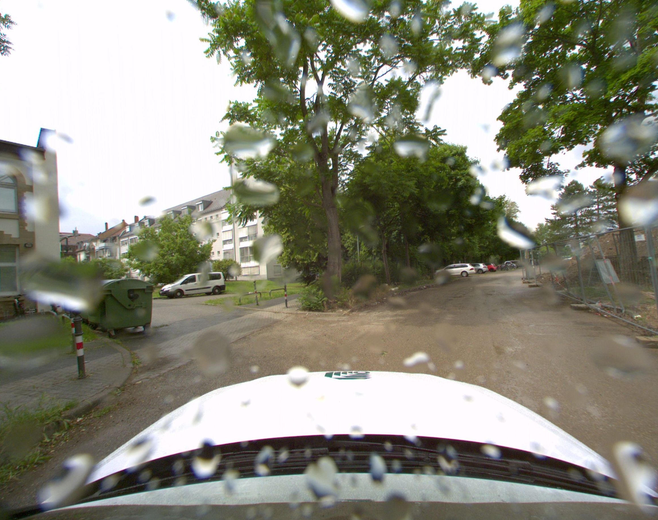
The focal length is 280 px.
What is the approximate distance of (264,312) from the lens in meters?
10.5

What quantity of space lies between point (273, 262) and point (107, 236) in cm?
6792

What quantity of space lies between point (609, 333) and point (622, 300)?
292cm

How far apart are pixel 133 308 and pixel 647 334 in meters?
11.1

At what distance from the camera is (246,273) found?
1699 inches

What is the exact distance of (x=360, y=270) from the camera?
13.5m

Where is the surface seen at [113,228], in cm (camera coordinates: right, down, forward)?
(-6208, -886, 8345)

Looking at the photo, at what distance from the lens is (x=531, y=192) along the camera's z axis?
1216 centimetres

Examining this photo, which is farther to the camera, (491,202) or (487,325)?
(491,202)

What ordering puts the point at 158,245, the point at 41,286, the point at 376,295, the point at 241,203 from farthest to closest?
the point at 158,245 > the point at 41,286 > the point at 376,295 > the point at 241,203

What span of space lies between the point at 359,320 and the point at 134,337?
5.86m

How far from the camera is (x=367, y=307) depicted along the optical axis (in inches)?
394

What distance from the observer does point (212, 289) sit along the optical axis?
23.9 metres

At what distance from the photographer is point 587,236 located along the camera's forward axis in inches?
260

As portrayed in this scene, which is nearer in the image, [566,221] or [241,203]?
[241,203]

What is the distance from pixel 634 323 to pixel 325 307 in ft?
25.3

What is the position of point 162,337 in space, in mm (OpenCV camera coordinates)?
(-4162, 1931, 7084)

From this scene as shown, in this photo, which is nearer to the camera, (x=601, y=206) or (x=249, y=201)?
(x=249, y=201)

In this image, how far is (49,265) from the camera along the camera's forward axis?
1388 cm

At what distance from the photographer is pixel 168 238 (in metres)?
30.7

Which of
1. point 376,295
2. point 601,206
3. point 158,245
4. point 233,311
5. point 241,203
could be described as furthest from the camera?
point 601,206

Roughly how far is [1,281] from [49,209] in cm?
370

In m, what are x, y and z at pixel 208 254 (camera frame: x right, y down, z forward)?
(-13.02, -0.55, 30.66)
